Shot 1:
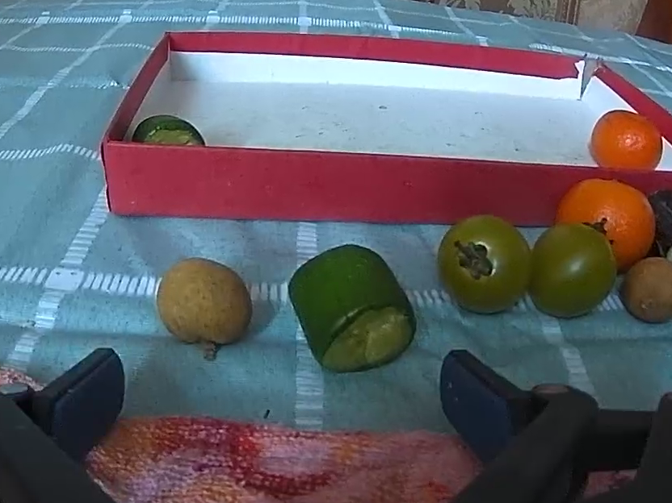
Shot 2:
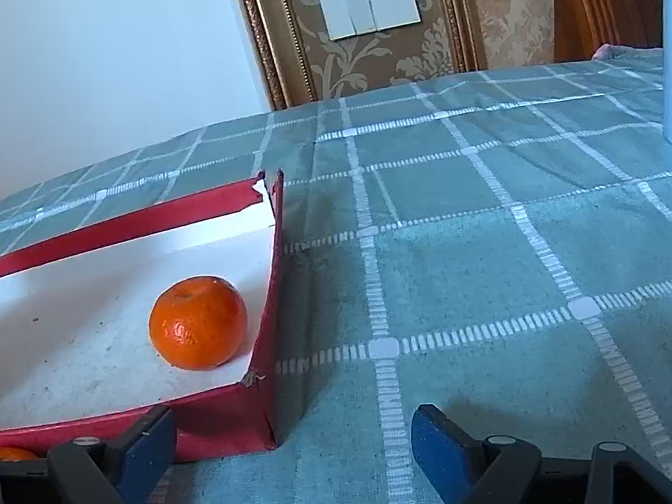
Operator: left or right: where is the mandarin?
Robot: Left.
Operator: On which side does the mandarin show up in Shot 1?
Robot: Right.
